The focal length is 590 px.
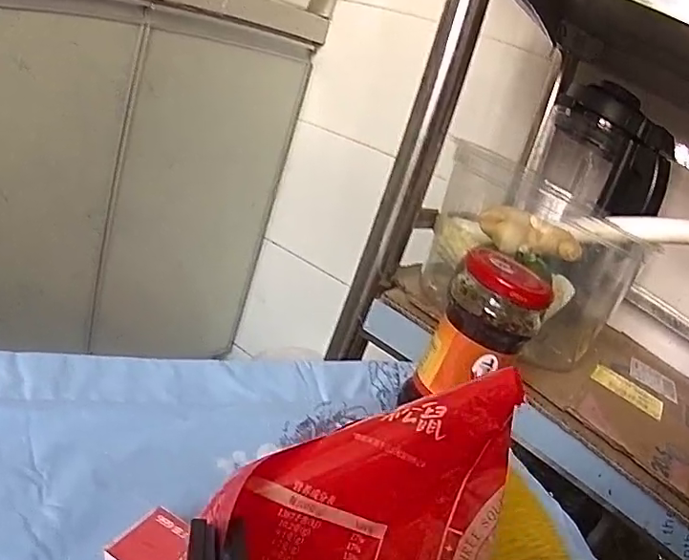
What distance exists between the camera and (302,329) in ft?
3.75

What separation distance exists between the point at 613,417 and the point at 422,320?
0.20 meters

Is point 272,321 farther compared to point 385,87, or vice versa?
point 272,321

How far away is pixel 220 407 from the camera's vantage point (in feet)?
1.16

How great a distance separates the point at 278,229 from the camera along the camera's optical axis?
114.2cm

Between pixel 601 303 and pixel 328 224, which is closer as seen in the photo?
pixel 601 303

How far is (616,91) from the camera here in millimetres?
656

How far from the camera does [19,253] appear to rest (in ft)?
2.40

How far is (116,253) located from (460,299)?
2.160 ft

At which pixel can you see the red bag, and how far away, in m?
(385,523), 0.132 m

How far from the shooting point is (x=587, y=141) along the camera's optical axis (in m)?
0.66

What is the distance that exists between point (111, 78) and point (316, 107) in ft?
1.38

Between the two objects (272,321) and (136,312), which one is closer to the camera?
(136,312)

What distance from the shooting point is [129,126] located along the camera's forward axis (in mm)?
797

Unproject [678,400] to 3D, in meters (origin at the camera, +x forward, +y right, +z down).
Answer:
(0.605, 0.399, 0.118)

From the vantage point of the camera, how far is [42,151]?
698 millimetres

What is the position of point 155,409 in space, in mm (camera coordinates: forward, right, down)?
(327, -111, 75)

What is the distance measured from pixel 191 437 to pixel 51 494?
9.5cm
